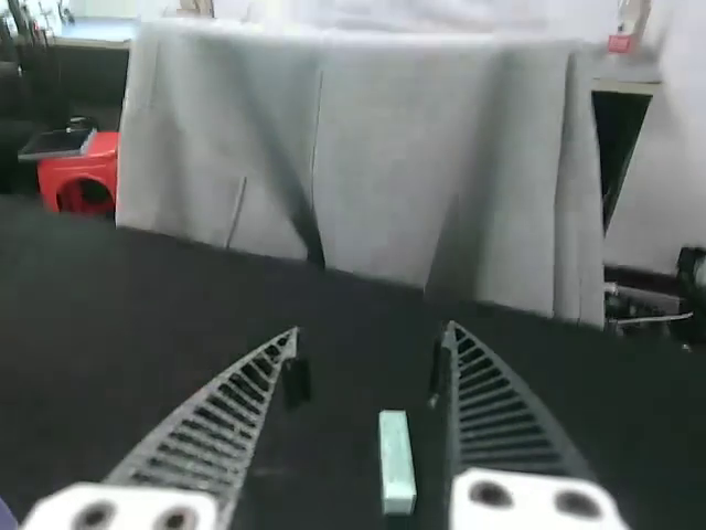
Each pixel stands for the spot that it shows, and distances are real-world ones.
How much distance lies between the spot at pixel x=265, y=186 and the spot at pixel x=278, y=498, point to point? Reply in plain English.
The direct distance between the spot at pixel x=265, y=186 and the spot at pixel x=278, y=498 works out to 31.5 cm.
Please tell me the depth of the green eraser near x=396, y=457 as seen from the camera. Reply in plain English.
Relative to the camera, the green eraser near x=396, y=457 sits at a depth of 29.4 cm.
How much distance separates the camera from the spot at pixel x=685, y=237? Reply in plain English.
Measured from the camera, the spot at pixel x=685, y=237 is 145.7 cm away.
how far away is the spot at pixel x=265, y=186 from the camera in this shot
Reply in plain English.
From where the picture was taken, the spot at pixel x=265, y=186 is about 51.3 cm away.
In this image, which is closer: the spot at pixel x=99, y=424 or the spot at pixel x=366, y=311? Reply in plain English.
The spot at pixel x=99, y=424 and the spot at pixel x=366, y=311 differ in depth, and the closer of them is the spot at pixel x=99, y=424.
